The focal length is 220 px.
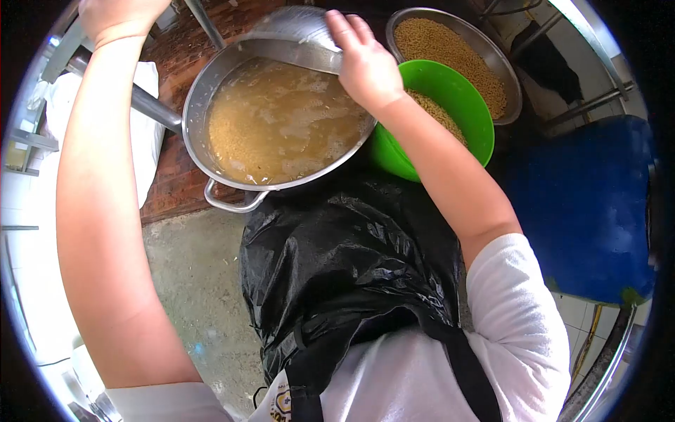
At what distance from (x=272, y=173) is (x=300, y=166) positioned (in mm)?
60

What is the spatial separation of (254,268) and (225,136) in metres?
0.32

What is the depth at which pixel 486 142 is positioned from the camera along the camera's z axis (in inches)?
15.57

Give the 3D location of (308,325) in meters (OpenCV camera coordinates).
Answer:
(-0.041, 0.191, 0.340)

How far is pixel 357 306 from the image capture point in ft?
1.15

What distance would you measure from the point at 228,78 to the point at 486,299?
0.68 metres

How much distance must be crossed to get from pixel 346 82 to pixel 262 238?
0.39 m

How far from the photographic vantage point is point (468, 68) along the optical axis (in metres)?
0.63

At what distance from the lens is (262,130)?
17.02 inches

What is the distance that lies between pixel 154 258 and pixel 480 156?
1369 millimetres

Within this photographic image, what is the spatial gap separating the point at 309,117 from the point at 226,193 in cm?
43.3

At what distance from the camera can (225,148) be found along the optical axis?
0.45 metres

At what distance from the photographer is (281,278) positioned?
1.414 feet

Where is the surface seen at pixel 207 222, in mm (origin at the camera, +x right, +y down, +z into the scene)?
(-526, 32, 801)

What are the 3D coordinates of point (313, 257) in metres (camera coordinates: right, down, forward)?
(-0.036, 0.080, 0.402)

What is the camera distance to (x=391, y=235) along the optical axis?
448 millimetres

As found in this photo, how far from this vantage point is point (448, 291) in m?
0.41

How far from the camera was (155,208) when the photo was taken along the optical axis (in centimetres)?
66.4
